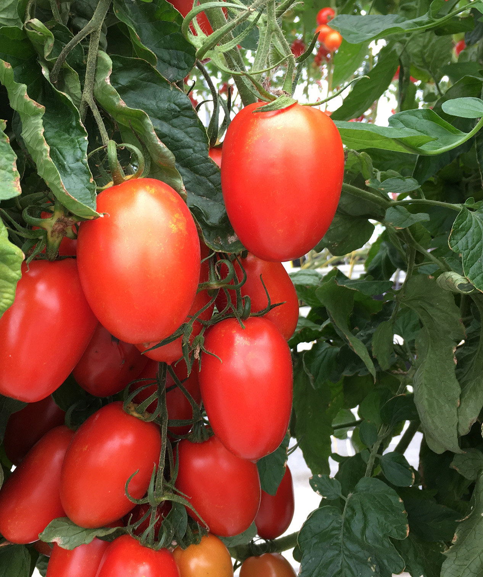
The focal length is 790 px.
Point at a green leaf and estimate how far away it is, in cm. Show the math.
Pixel: (181, 144)
Edge pixels: (132, 59), (237, 250)
Size in the image = √((237 − 132)² + (250 − 59)²) = 218 px
Real size ≈ 10.6 cm
Depth = focal length × real size / size in the image = 790 × 10.6 / 218 = 38.4 cm
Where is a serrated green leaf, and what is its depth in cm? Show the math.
Pixel: (435, 361)
Edge pixels: (429, 278), (442, 451)
Size in the image = √((442 − 429)² + (451 − 278)²) = 173 px
Real size ≈ 11.2 cm
Depth = focal length × real size / size in the image = 790 × 11.2 / 173 = 51.1 cm
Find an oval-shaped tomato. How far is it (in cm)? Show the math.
Pixel: (139, 260)
Edge pixels: (139, 178), (139, 342)
Size in the image = 342 − 178 = 164 px
Real size ≈ 7.1 cm
Depth = focal length × real size / size in the image = 790 × 7.1 / 164 = 34.2 cm
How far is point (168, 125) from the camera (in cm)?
38.7
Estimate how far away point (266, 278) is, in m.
0.434
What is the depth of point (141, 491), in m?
0.441
